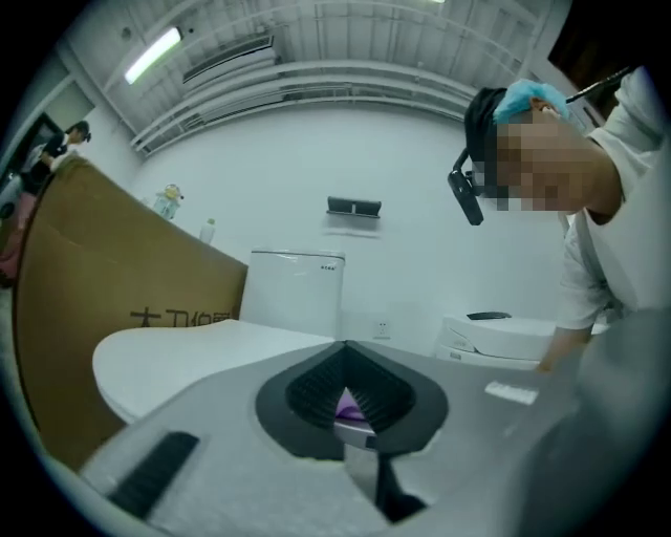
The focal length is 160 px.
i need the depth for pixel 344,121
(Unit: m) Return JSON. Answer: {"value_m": 1.215}
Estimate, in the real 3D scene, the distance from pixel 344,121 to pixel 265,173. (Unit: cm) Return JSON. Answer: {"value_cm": 93.6}
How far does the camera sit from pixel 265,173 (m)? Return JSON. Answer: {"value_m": 1.010}
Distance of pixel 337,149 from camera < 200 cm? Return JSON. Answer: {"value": true}
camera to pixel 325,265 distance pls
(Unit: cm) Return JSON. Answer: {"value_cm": 53.8}
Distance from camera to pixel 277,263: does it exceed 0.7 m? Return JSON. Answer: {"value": false}
